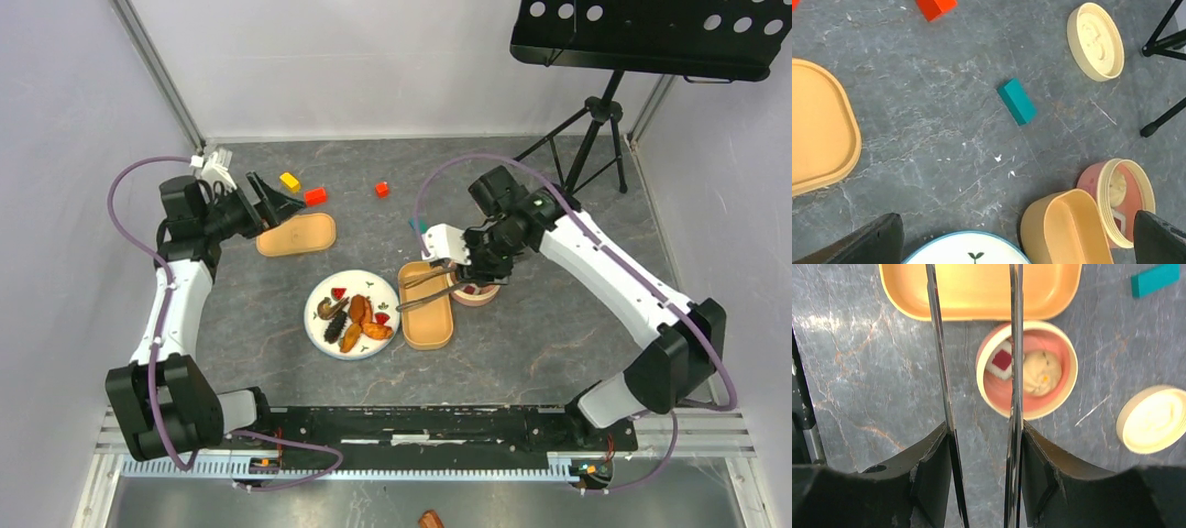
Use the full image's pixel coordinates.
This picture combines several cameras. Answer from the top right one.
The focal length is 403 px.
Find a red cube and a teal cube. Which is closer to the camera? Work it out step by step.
Red cube: at (936, 0), depth ≈ 39.1 cm
Teal cube: at (1018, 100), depth ≈ 46.3 cm
Compare the depths: 39.1 < 46.3
Answer: red cube
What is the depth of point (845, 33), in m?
0.35
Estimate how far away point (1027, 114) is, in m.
0.47
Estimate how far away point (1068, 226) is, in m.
0.50
